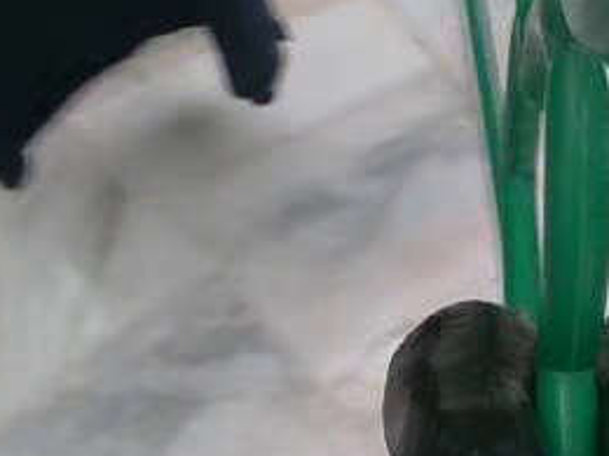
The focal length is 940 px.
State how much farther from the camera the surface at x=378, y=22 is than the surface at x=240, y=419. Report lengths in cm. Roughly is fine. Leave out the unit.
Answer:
14
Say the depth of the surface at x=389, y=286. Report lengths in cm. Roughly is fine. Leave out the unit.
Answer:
83
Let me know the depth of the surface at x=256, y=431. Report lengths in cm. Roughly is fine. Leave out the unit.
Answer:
79
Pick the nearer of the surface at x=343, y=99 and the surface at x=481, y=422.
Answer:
surface at x=481, y=422
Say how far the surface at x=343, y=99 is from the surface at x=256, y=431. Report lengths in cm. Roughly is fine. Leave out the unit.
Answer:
32
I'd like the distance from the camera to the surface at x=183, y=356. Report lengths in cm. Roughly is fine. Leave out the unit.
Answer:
83
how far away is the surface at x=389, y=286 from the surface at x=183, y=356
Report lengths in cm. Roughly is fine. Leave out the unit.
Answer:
19
